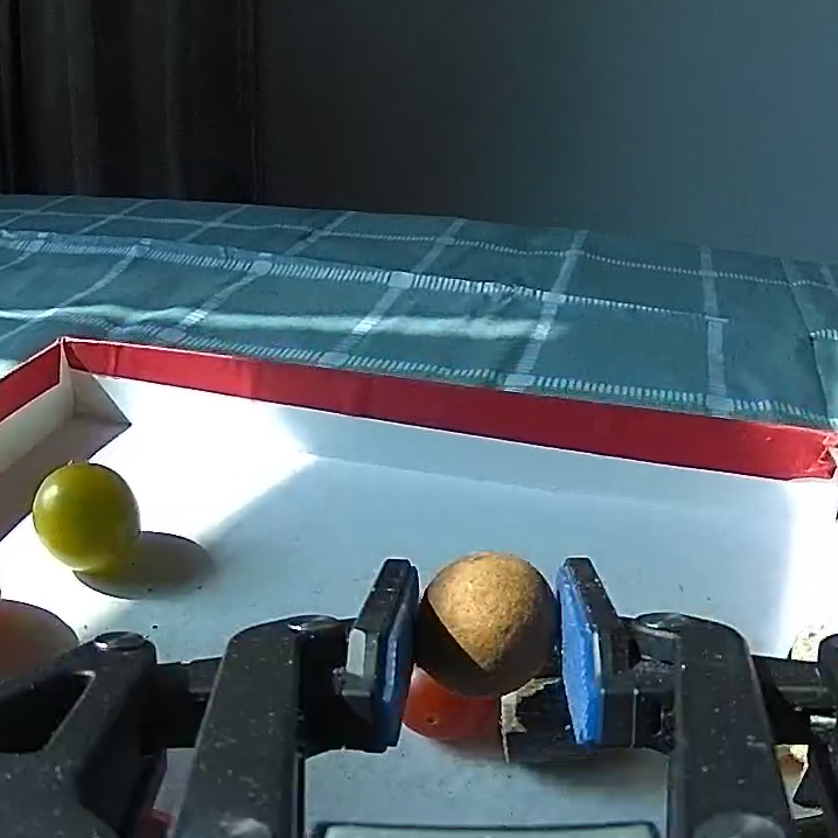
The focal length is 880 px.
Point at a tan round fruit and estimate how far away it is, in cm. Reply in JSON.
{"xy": [488, 622], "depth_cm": 12.4}
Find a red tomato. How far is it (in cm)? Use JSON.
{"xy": [447, 716], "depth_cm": 19.9}
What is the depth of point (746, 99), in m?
1.035
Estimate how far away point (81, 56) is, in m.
0.997
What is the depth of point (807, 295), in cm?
53.6
